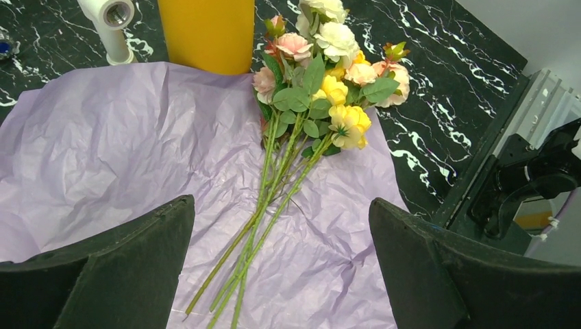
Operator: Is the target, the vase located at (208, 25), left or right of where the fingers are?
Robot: Left
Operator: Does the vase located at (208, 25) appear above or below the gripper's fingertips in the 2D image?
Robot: Above
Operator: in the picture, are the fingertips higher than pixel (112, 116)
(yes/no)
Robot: No
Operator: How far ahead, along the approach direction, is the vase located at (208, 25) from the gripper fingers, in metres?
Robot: Approx. 0.243 metres
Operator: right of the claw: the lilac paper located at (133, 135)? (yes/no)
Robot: No
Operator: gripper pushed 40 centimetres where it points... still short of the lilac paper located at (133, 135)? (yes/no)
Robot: No
